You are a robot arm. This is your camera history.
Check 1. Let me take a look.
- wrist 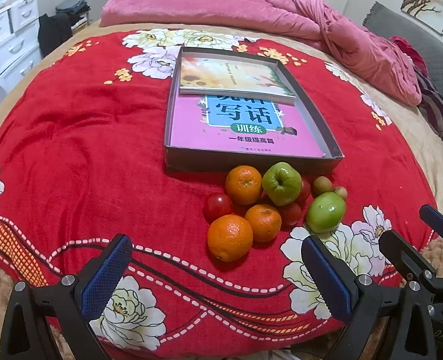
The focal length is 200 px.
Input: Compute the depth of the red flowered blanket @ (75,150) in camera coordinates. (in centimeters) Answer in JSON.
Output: {"estimate_cm": 20.8}
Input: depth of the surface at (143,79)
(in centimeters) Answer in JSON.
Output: {"estimate_cm": 29.9}
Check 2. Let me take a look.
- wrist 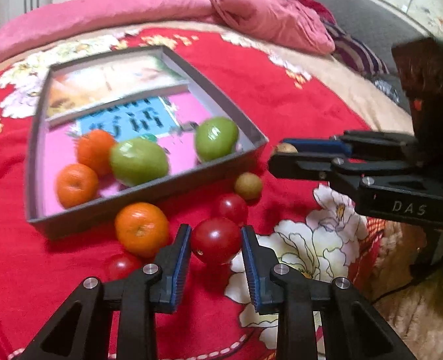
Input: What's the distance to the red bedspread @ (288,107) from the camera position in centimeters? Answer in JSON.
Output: {"estimate_cm": 31.2}
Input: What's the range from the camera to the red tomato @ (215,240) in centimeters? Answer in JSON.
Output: {"estimate_cm": 10.7}
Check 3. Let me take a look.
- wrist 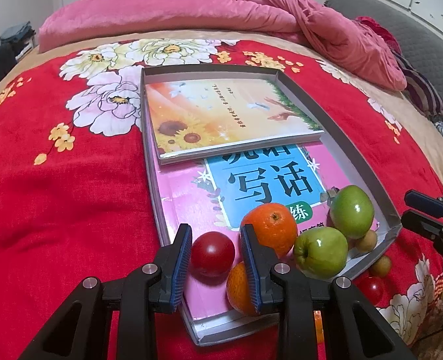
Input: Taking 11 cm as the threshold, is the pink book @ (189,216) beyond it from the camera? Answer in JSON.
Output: {"estimate": true}
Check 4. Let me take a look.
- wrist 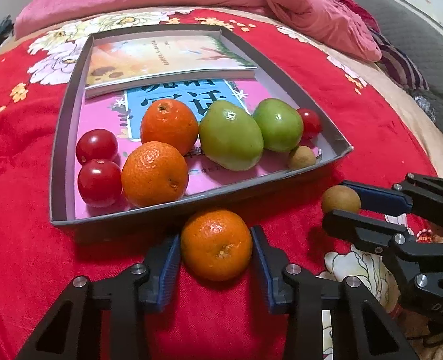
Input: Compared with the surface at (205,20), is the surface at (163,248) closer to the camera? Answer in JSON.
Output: {"estimate": true}
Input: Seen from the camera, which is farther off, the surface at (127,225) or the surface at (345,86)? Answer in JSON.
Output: {"estimate": "surface at (345,86)"}
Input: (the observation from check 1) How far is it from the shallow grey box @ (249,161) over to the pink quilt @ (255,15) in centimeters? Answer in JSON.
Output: {"estimate_cm": 71.3}
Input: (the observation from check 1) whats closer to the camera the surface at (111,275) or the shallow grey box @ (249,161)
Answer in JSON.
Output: {"estimate": "surface at (111,275)"}
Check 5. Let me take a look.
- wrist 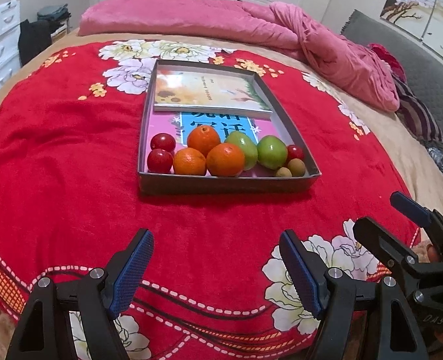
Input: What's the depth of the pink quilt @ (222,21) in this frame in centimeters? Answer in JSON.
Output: {"estimate_cm": 60.2}
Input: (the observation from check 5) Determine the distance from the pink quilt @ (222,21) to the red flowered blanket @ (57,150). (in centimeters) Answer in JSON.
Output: {"estimate_cm": 72.5}
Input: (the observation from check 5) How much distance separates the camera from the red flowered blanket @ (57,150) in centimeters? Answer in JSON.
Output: {"estimate_cm": 21.1}
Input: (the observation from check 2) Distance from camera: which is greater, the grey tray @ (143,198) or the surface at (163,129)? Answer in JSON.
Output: {"estimate": "surface at (163,129)"}
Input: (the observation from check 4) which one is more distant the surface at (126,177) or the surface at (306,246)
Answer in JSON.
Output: {"estimate": "surface at (306,246)"}
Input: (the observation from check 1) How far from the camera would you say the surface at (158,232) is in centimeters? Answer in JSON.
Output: {"estimate_cm": 17.9}
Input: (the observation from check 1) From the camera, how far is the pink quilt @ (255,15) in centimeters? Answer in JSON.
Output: {"estimate_cm": 57.8}
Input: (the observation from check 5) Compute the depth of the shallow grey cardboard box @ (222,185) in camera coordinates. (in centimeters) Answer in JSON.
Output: {"estimate_cm": 21.6}
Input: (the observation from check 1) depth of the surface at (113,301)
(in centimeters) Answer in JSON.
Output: {"estimate_cm": 14.4}
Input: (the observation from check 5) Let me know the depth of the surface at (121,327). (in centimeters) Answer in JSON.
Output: {"estimate_cm": 12.8}
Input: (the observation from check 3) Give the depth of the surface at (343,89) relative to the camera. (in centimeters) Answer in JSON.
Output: {"estimate_cm": 35.2}
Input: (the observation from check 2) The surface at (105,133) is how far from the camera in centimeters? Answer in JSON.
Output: {"estimate_cm": 14.7}
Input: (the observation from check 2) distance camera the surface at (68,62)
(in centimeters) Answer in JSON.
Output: {"estimate_cm": 23.1}
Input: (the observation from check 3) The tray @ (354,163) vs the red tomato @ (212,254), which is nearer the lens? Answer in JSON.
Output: {"estimate": "red tomato"}
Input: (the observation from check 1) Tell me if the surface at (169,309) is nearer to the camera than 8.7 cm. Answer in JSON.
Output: {"estimate": false}
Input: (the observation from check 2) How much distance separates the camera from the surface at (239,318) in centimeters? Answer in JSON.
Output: {"estimate_cm": 12.8}
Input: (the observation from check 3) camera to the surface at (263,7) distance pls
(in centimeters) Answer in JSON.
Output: {"estimate_cm": 51.8}
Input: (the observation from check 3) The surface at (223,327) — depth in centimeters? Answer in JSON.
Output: {"estimate_cm": 10.6}
